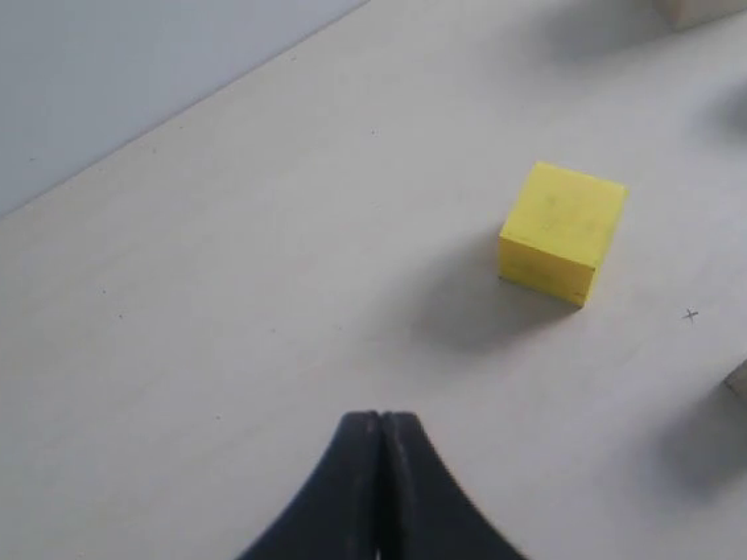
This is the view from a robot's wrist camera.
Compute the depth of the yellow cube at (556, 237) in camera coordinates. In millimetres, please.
390
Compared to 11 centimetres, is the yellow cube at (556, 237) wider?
No
